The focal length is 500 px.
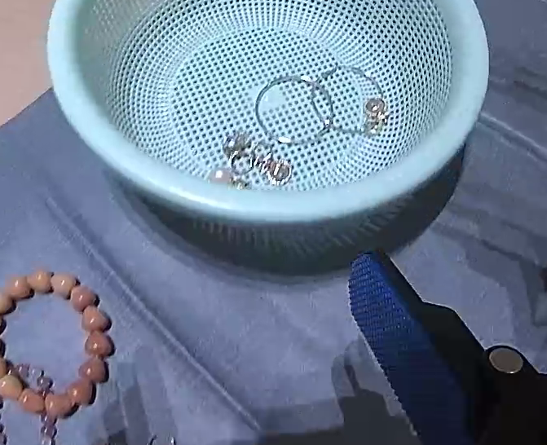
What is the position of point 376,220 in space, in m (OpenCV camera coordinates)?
(0.053, 0.000, 0.258)

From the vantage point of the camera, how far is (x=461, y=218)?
259 millimetres

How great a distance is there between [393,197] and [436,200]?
0.090 metres

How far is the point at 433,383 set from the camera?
0.089 m

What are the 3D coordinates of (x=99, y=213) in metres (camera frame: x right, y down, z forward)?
(-0.091, -0.003, 0.254)

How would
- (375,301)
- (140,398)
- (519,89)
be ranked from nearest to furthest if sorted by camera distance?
(375,301)
(140,398)
(519,89)

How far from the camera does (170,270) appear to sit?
0.800 ft

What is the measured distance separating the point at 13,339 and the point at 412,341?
0.660 ft

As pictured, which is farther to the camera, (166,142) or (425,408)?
(166,142)

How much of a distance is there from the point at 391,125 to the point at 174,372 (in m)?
0.173

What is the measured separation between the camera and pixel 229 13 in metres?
0.309

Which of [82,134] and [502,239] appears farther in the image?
[502,239]

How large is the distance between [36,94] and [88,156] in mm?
64

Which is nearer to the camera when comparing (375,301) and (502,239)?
(375,301)

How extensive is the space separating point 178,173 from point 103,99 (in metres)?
0.080

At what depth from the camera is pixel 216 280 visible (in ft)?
0.799

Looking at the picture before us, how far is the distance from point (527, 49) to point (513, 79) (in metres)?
0.035

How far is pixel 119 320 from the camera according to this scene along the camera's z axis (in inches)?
9.14

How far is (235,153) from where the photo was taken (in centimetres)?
26.9

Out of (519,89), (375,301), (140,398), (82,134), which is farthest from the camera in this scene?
(519,89)

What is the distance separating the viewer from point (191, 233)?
0.253m

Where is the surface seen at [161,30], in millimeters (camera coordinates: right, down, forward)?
(-65, -114, 278)

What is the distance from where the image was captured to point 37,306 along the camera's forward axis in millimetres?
231
